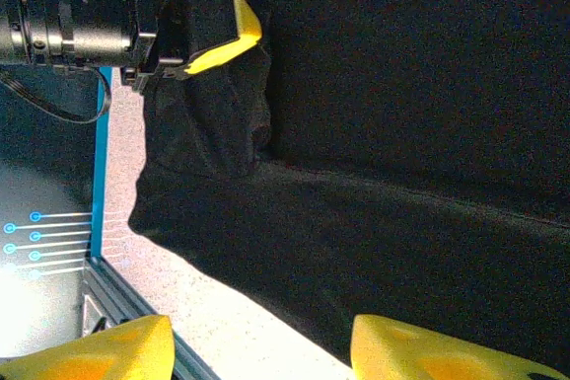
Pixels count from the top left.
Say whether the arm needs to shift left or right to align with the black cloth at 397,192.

right

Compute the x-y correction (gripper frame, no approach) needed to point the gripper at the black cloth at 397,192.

right by 8.3 cm, then down by 3.2 cm

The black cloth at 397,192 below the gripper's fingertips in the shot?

no

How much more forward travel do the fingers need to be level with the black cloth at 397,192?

around 13.9 cm

